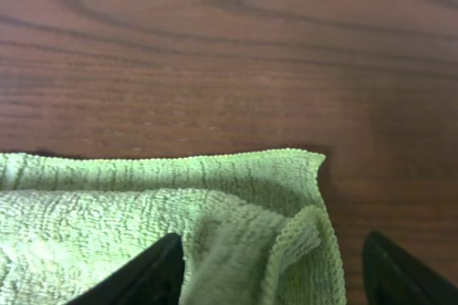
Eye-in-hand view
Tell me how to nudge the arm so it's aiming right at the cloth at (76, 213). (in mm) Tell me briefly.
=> Approximately 75mm left and 0mm up.
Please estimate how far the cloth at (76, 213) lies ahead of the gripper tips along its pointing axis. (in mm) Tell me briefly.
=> 21mm in the pointing direction.
